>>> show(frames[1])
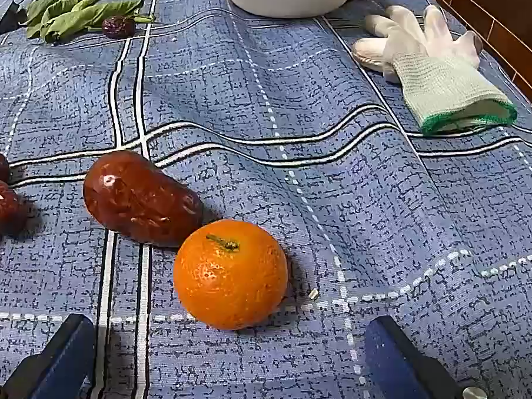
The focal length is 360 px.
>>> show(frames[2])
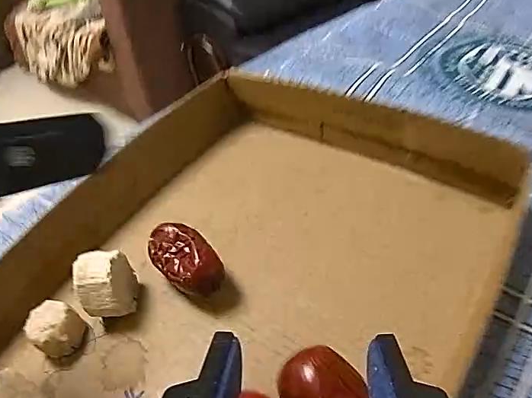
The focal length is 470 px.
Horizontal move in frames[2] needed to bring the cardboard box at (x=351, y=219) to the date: left.
